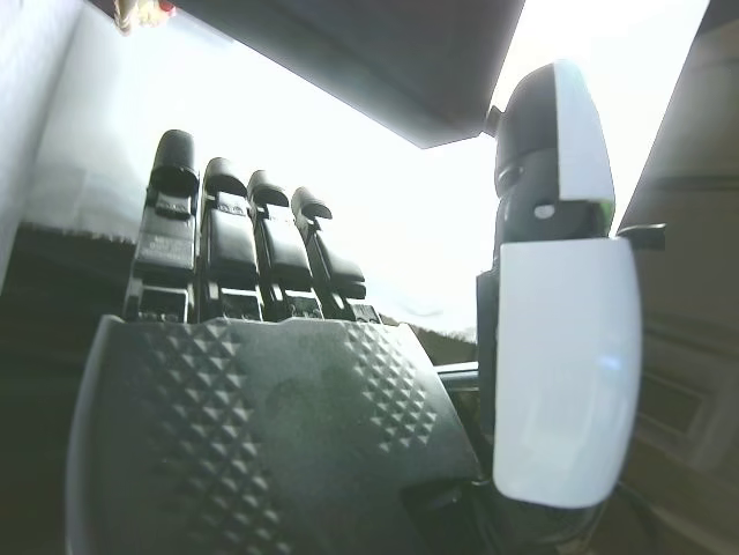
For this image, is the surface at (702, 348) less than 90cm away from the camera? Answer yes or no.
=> no
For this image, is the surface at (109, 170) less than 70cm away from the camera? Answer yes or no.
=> yes
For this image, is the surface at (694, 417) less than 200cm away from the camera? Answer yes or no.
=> yes
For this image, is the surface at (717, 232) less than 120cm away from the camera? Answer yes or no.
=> no
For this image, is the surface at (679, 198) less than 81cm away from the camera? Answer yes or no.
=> no
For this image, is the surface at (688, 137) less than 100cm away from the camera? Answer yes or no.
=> no
